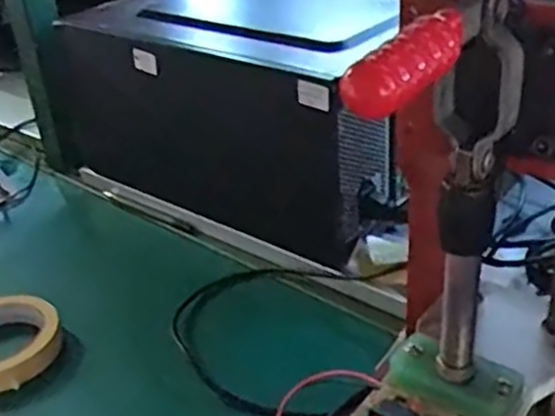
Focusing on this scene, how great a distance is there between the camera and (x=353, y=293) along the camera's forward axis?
0.676 m

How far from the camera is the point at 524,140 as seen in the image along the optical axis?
316mm

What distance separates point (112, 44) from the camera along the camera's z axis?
27.43 inches

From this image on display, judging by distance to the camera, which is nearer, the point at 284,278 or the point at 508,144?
the point at 508,144

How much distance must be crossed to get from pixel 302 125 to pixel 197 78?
0.143m

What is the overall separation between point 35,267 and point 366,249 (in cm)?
34.2

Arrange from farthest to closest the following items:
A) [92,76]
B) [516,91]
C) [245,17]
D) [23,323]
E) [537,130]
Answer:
[245,17] → [92,76] → [23,323] → [537,130] → [516,91]

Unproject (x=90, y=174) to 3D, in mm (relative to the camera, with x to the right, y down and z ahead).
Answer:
(-208, -37, 830)

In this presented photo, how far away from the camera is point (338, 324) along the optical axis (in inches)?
26.53

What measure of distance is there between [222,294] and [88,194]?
265 mm

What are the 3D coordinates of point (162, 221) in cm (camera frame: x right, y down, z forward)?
(-11.6, 1.4, 75.4)

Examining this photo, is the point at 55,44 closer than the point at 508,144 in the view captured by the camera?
No

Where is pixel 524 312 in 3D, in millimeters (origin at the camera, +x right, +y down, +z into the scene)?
(142, 60, 426)

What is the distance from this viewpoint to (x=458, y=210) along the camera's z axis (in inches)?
12.43

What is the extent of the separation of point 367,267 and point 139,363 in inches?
8.30

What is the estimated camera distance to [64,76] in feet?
2.623

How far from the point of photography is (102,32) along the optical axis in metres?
0.696

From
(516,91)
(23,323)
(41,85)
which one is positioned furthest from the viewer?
(41,85)

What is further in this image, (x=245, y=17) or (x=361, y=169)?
(x=245, y=17)

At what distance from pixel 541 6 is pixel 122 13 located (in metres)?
0.529

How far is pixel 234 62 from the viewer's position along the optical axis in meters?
0.759

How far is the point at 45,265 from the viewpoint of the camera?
2.511 ft

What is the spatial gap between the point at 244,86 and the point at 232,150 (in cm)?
8.3
